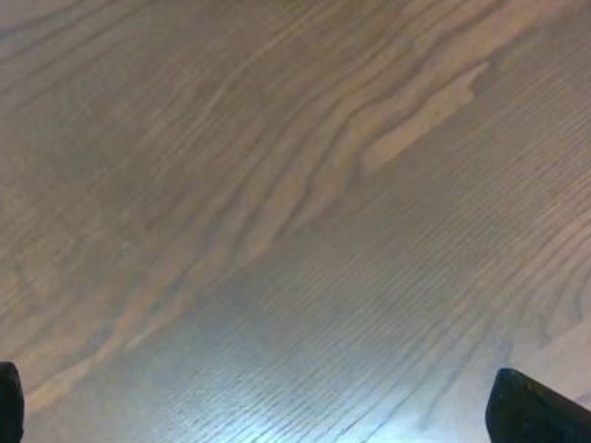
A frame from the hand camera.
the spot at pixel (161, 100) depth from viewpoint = 348 millimeters.
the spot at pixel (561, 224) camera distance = 368 millimeters.
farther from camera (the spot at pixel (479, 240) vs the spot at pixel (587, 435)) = The spot at pixel (479, 240).
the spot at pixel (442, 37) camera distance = 361 millimeters.
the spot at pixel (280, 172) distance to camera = 354 millimeters.
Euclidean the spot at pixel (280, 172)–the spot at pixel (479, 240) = 157 millimeters.
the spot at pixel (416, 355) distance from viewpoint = 362 millimeters.
